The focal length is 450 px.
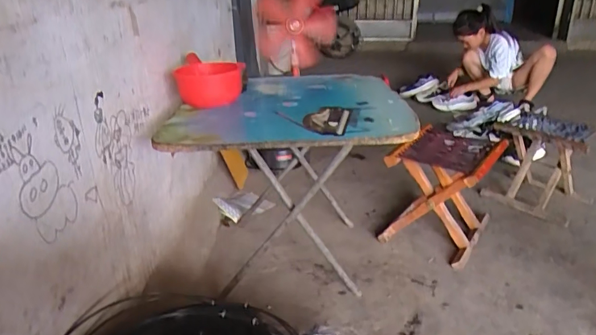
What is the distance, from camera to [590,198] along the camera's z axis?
1590 mm

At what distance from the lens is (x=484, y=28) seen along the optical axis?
8.614 feet

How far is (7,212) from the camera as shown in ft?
2.01

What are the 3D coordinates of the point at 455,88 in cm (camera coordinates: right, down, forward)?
(96.3, -48.3, 270.1)

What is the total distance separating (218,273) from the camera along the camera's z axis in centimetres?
125.0

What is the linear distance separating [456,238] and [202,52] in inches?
46.23

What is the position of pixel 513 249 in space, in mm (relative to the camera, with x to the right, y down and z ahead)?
(654, 250, 1332)

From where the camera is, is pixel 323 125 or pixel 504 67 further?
pixel 504 67

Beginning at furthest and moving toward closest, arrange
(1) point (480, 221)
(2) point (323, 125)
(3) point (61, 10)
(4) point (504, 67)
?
(4) point (504, 67) → (1) point (480, 221) → (2) point (323, 125) → (3) point (61, 10)

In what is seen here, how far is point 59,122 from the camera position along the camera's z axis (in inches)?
28.88

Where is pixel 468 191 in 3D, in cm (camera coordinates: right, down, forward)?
(63.6, 8.9, 164.6)

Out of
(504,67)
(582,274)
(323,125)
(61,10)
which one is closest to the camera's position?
(61,10)

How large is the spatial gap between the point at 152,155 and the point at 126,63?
0.867 feet

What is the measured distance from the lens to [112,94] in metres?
0.94

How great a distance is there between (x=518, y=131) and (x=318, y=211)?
2.491 ft

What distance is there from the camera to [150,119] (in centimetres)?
109.9

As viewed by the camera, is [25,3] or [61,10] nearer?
[25,3]

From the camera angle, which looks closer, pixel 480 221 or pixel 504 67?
pixel 480 221

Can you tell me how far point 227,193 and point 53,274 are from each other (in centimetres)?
97.0

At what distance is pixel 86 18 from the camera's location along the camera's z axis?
2.691 ft

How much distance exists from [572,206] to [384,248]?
730 millimetres

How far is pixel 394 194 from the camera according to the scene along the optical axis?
1.75 meters

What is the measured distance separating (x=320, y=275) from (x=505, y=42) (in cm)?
201.0
